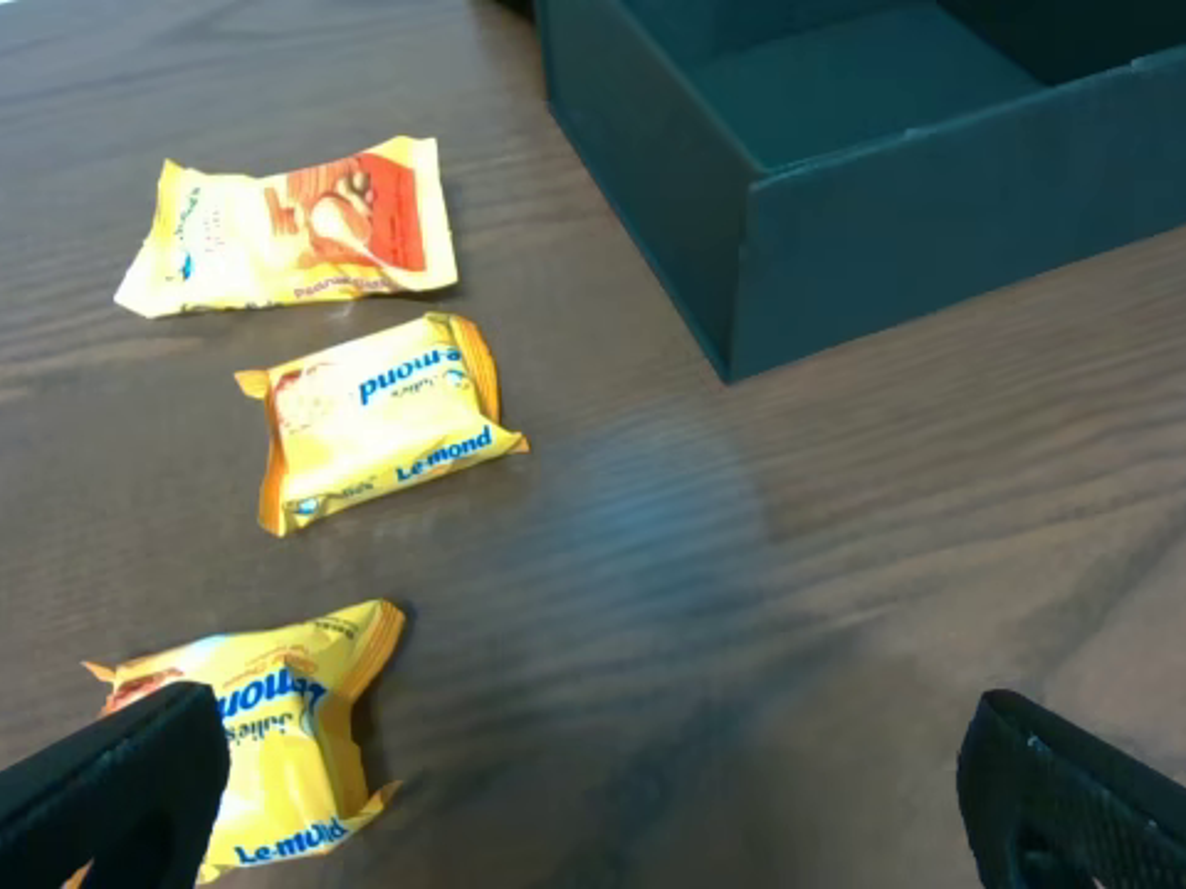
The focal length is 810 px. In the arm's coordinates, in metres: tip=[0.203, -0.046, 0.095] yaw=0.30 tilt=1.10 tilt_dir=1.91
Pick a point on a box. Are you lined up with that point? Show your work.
Box: pixel (863, 156)
Where the gripper would land if lowered vertically: (617, 879)
Error right in the picture ≈ 0.069 m
Error up in the picture ≈ 0.150 m
Picture right, in the arm's axes = (cos(yaw), sin(yaw)) = (cos(0.30), sin(0.30)) = (0.955, 0.296)
Picture up, in the arm's axes = (-sin(yaw), cos(yaw)) = (-0.296, 0.955)
Move = error right × picture right + error up × picture up = 0.069 × (0.955, 0.296) + 0.150 × (-0.296, 0.955) = (0.021, 0.164) m
New position = tip + move = (0.203, -0.046) + (0.021, 0.164) = (0.224, 0.118) m
Distance to move = √(0.021² + 0.164²) = 0.165 m
Lined up (within 0.02 m)? 0.165 ≥ 0.02, so no
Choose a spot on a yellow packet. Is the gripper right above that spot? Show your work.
Yellow packet: pixel (379, 406)
Where the gripper would land if lowered vertically: (617, 879)
Error right in the picture ≈ -0.067 m
Error up in the picture ≈ 0.122 m
Picture right, in the arm's axes = (cos(yaw), sin(yaw)) = (cos(0.30), sin(0.30)) = (0.955, 0.296)
Picture up, in the arm's axes = (-sin(yaw), cos(yaw)) = (-0.296, 0.955)
Move = error right × picture right + error up × picture up = -0.067 × (0.955, 0.296) + 0.122 × (-0.296, 0.955) = (-0.100, 0.097) m
New position = tip + move = (0.203, -0.046) + (-0.100, 0.097) = (0.103, 0.051) m
Distance to move = √((-0.100)² + 0.097²) = 0.139 m
Lined up (within 0.02 m)? 0.139 ≥ 0.02, so no
